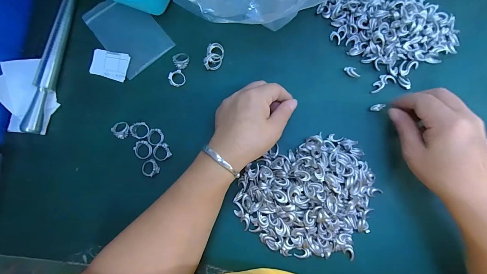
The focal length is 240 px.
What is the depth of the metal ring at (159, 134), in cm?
31.1
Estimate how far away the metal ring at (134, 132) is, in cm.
31.2
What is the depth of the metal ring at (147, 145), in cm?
30.6
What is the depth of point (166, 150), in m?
0.304
